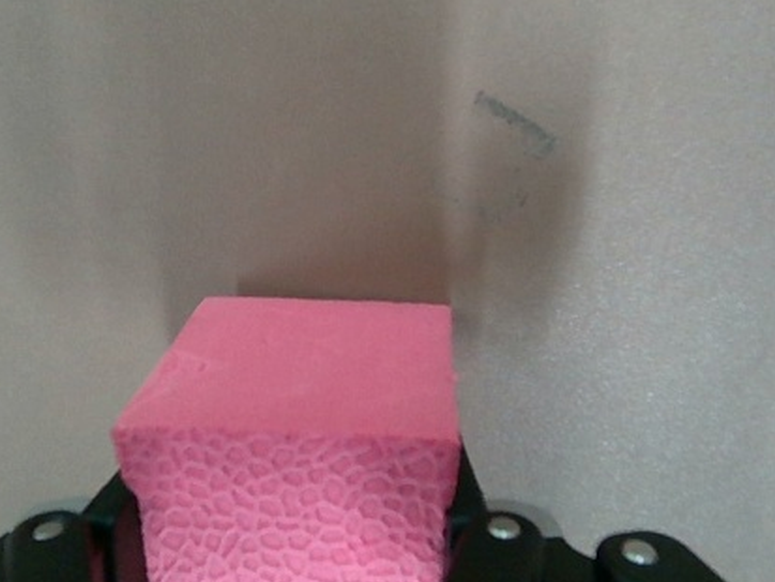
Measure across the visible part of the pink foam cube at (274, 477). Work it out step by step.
Actual span ≈ 5.4 cm
Opposite edges: (124, 477), (455, 477)
Apparent span = 455 - 124 = 331 px
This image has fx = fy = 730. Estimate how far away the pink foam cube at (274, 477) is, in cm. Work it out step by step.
Distance = focal length * actual span / apparent span = 730 * 5.4 / 331 = 11.9 cm
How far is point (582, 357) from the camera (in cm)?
16.8
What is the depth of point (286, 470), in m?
0.116
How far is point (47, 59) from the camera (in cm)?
17.4
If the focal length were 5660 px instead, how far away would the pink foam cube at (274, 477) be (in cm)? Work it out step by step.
Distance = focal length * actual span / apparent span = 5660 * 5.4 / 331 = 92.3 cm
